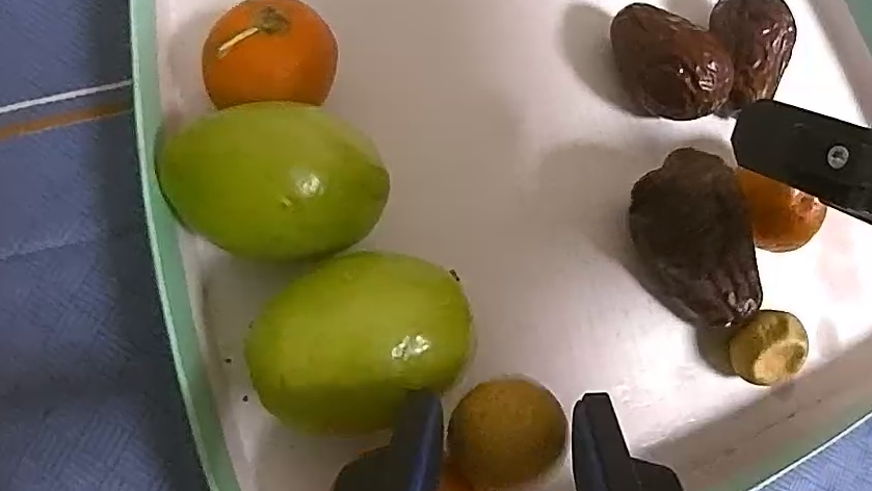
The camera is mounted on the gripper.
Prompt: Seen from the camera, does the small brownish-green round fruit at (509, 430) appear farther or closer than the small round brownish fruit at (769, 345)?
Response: Closer

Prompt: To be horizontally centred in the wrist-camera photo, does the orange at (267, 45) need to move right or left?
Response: Right

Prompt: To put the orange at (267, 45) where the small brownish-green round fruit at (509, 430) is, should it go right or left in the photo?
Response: Right

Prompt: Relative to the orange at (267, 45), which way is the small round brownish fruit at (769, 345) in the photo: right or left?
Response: Right

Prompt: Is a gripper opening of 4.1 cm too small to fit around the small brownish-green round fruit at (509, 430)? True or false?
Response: False

